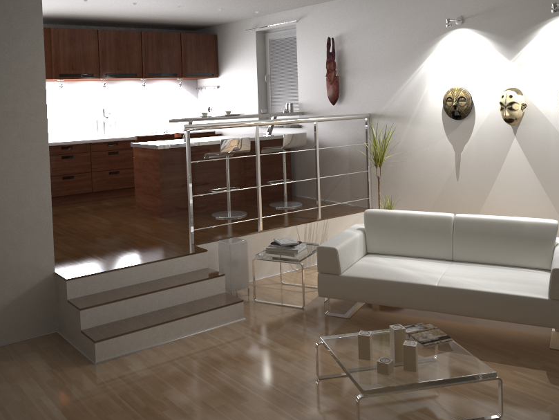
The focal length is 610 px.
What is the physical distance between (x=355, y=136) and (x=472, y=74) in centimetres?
162

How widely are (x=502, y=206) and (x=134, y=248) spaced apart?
3274mm

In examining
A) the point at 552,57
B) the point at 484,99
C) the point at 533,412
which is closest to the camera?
the point at 533,412

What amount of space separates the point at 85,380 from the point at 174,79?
5.94m

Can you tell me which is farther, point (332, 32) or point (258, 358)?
point (332, 32)

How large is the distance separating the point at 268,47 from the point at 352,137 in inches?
79.9

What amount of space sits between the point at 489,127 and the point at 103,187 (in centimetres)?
484

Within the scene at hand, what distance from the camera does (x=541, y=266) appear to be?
15.0ft

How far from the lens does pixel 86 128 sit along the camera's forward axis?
824 cm

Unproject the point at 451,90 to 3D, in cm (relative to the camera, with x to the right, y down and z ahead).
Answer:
(163, -112, 569)

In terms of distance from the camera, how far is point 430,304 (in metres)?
4.37

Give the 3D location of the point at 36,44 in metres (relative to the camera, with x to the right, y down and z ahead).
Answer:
(-1.80, -1.21, 4.27)

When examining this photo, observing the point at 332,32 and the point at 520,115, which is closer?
the point at 520,115

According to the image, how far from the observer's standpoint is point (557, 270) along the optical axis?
397 centimetres

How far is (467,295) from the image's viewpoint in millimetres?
4248

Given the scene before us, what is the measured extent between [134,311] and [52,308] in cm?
66

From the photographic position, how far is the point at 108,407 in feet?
11.7

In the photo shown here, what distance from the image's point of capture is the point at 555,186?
5133 millimetres

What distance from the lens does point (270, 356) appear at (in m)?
4.19

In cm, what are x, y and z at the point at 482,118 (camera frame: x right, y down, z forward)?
(185, -83, 554)

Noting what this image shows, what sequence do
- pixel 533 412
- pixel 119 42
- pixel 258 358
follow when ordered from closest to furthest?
pixel 533 412
pixel 258 358
pixel 119 42

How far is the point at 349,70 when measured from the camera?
6712 millimetres

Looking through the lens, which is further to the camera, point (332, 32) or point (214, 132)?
point (214, 132)
